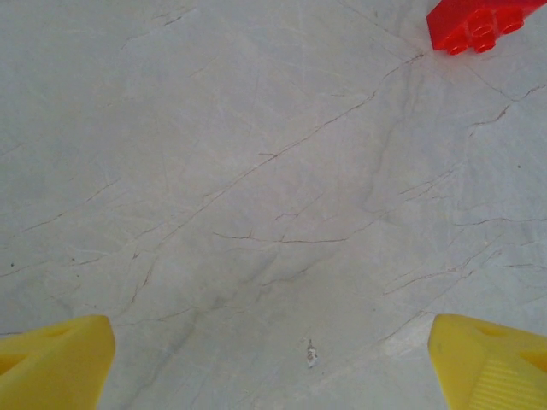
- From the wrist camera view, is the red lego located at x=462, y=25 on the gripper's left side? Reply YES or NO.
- NO
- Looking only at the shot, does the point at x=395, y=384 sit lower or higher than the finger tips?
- lower
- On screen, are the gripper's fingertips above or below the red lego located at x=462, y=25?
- below
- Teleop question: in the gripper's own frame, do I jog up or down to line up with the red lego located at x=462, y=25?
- up
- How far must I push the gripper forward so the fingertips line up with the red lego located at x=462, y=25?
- 10.8 cm
